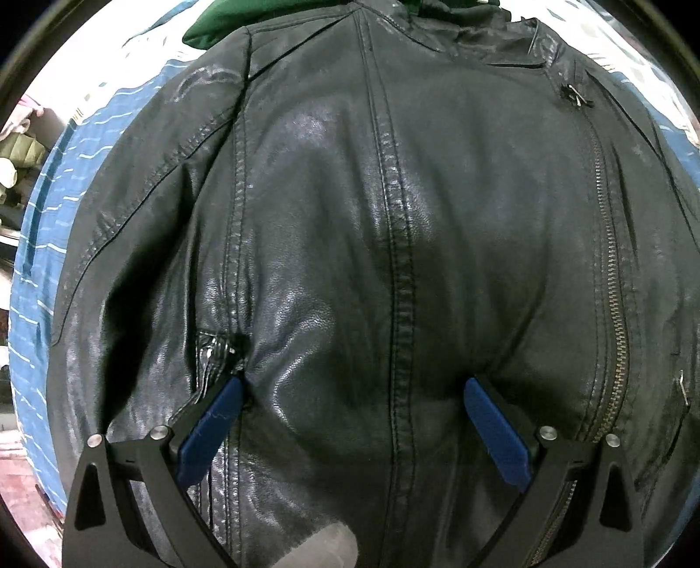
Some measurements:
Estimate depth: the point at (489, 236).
9.5 cm
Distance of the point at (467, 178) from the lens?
9.7 cm
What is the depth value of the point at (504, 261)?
9.4 cm
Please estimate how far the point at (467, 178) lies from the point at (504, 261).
3.8 cm
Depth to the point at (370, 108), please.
10.4 cm
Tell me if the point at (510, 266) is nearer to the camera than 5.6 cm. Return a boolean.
False
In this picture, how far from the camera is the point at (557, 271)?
9.0 cm
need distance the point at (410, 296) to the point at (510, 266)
4.4 cm
